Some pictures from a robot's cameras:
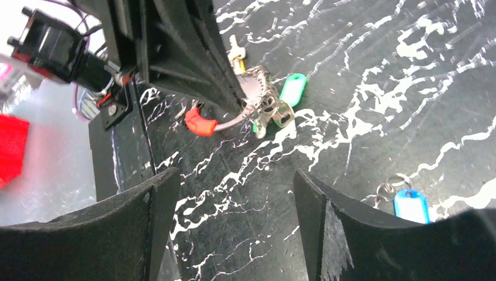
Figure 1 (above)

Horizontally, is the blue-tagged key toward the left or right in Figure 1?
right

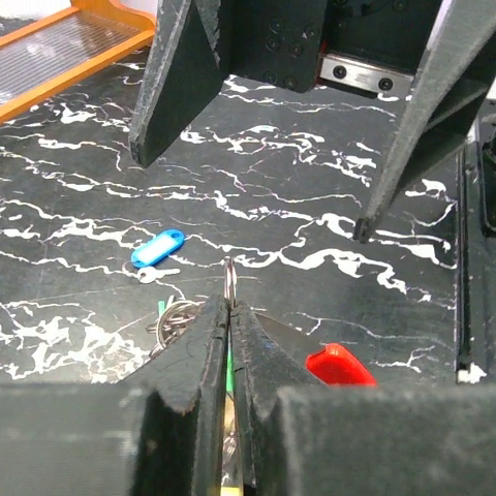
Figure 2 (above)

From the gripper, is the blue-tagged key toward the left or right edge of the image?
left

